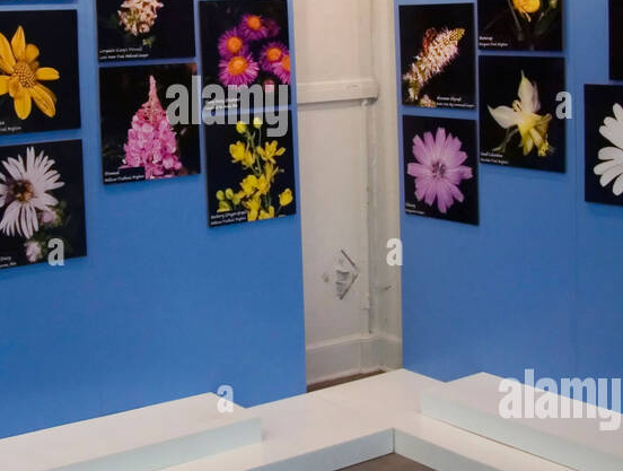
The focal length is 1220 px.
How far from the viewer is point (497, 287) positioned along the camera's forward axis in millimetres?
6641

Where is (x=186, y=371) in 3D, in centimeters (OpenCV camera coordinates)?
(-65, 70, 633)

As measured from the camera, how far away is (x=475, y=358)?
6836mm

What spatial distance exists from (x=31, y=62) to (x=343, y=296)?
2642mm

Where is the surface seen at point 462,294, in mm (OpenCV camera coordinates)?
(824, 319, 6841)

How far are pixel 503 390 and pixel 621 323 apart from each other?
0.70 meters

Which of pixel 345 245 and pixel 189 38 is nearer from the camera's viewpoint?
pixel 189 38

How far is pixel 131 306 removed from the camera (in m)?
6.10

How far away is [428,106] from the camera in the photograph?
683 centimetres

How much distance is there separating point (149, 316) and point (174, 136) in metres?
0.92

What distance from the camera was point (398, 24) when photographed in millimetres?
6881

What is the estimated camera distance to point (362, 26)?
7.37m

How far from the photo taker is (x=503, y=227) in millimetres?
6549

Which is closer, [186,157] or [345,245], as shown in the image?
[186,157]

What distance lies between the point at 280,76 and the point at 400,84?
31.1 inches

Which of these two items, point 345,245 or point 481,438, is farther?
point 345,245

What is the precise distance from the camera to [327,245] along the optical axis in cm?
734

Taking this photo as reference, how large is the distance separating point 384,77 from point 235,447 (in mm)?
2600

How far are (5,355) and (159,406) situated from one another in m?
0.88

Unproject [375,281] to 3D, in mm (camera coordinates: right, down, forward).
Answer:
(385, 279, 7557)

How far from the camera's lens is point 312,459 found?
5888 mm
